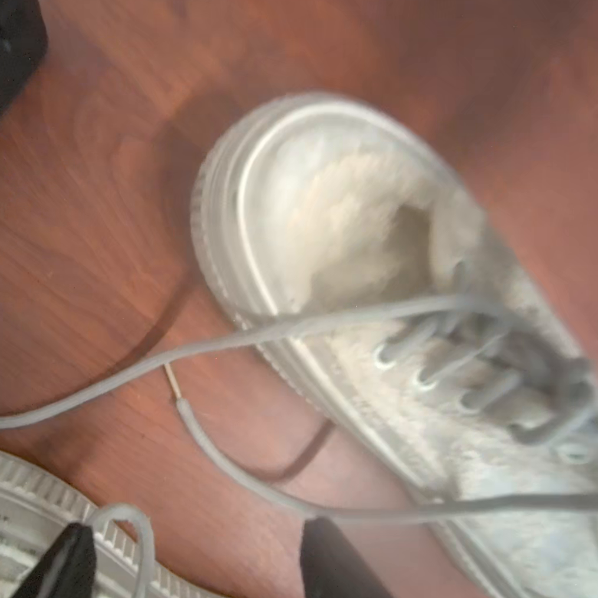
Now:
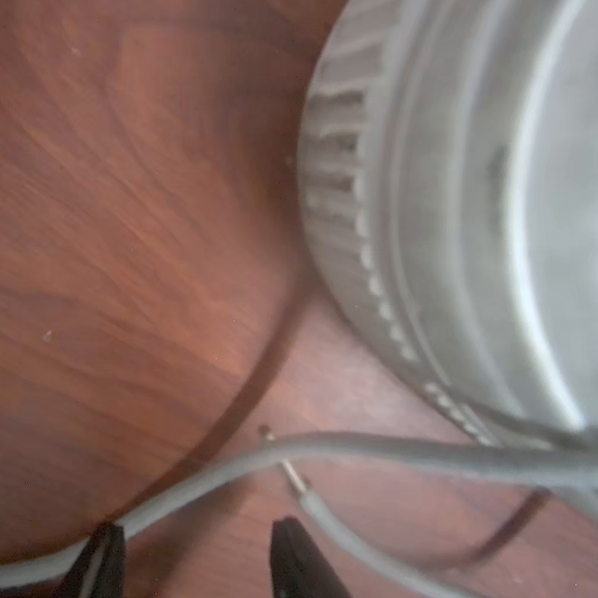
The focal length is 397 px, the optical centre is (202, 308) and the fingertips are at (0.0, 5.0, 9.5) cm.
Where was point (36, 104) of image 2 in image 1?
[74, 158]
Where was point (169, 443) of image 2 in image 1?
[105, 354]
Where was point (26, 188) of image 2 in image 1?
[60, 196]
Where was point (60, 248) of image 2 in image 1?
[69, 229]
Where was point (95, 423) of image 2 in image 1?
[64, 332]
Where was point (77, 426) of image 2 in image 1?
[53, 332]
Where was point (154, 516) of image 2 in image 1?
[86, 396]
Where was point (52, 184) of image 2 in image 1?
[73, 197]
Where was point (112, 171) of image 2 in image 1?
[105, 197]
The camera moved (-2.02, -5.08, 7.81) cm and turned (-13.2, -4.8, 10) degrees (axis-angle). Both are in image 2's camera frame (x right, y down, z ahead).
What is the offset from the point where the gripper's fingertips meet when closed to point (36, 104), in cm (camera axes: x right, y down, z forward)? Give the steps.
Same point in image 1: (74, 158)
Lens distortion: small, but non-square pixels can throw off triangulation
Depth ≈ 8.6 cm
Right of the camera ≈ -3.6 cm
Down from the camera ≈ -4.2 cm
From the fingertips = (right, down, depth) − fingertips = (-3.6, -4.2, 8.6) − (0.0, 5.0, 9.5) = (-3.6, -9.2, -0.9) cm
Between the fingers? no
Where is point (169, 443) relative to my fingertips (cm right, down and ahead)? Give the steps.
Same point in image 1: (105, 354)
Lens distortion: small
With the camera's turn undone = (105, 354) rotated by (13.2, 4.8, -10) degrees = (141, 276)
Disparity in y = 276 − 443 = -167 px
Pixels from centre = 276 − 308 = -32 px
Depth = (focal length × move down − pixels from centre × move ahead) ÷ disparity = (397 × (-5.08) − (-32) × 7.81) ÷ (-167) = (-2016.76 − (-249.92)) ÷ (-167) = -1766.84 ÷ (-167) = 10.6 cm
Right of the camera ≈ -0.9 cm
Down from the camera ≈ 3.4 cm
From the fingertips = (right, down, depth) − fingertips = (-0.9, 3.4, 10.6) − (0.0, 5.0, 9.5) = (-0.9, -1.6, 1.1) cm
Between the fingers? no
